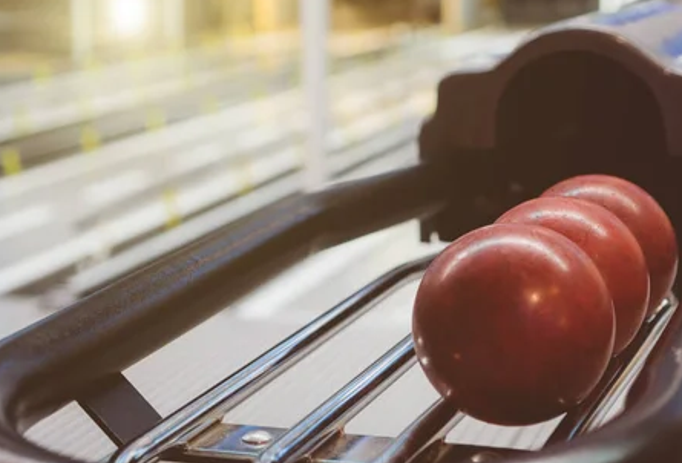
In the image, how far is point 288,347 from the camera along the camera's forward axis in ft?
6.22

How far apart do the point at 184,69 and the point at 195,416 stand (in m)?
9.80

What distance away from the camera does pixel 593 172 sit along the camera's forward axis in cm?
272

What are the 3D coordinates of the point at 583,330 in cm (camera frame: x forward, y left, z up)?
(152, -29, -12)

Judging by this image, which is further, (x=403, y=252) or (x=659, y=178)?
(x=403, y=252)

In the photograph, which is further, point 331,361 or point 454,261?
point 331,361

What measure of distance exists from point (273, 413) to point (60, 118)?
20.5ft

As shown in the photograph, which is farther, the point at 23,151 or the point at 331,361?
the point at 23,151

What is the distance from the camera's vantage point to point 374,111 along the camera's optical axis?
9138mm

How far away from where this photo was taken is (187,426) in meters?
1.62

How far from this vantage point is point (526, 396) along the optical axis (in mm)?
1538

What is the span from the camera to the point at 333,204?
224 centimetres

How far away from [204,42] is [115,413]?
39.3 ft

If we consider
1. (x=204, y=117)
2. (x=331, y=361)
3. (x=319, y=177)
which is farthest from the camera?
(x=204, y=117)

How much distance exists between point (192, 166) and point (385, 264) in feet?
8.18

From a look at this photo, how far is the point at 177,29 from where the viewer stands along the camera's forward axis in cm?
1316

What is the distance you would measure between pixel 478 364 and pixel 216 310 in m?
0.47

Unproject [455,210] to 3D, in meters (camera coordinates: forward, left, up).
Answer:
(2.68, -0.24, 0.04)

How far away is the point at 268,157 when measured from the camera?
7.22 meters

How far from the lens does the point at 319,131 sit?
4111mm

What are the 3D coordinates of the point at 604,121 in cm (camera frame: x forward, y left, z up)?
(275, -57, 24)

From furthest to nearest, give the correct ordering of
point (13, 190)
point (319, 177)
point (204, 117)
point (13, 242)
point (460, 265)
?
point (204, 117)
point (13, 190)
point (13, 242)
point (319, 177)
point (460, 265)

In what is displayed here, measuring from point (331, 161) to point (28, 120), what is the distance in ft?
7.73
